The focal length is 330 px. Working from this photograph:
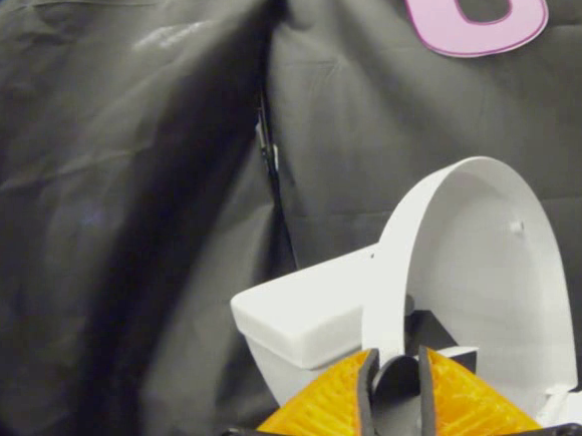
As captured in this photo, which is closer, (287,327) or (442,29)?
(287,327)

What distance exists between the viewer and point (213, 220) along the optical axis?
1.985 ft

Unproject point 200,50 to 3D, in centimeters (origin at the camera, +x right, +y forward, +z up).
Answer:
(-21.4, 56.2, 36.9)

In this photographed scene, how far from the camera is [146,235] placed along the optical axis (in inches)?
20.09

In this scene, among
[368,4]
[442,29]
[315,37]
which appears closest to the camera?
[442,29]

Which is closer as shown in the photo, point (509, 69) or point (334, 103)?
point (509, 69)

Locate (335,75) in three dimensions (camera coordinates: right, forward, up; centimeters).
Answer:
(7.3, 64.1, 34.8)

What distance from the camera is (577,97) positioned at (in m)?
0.36

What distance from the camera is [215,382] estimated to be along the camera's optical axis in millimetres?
486

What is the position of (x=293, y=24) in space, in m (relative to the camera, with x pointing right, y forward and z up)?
(-0.042, 0.692, 0.545)

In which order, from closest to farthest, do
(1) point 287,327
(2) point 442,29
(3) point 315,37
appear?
(1) point 287,327 < (2) point 442,29 < (3) point 315,37

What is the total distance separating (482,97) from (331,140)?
317 millimetres

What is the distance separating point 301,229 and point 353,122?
0.950 feet

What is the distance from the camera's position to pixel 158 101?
517 millimetres

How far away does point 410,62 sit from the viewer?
1.782 ft

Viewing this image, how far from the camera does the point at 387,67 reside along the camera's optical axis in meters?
0.57

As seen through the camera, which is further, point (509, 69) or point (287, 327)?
point (509, 69)

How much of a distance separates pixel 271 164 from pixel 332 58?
0.980 feet

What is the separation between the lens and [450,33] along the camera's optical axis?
475 mm

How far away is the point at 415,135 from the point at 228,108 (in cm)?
38.1

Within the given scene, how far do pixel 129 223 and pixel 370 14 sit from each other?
652 millimetres

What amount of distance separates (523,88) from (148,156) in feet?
2.15

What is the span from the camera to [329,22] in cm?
63.5
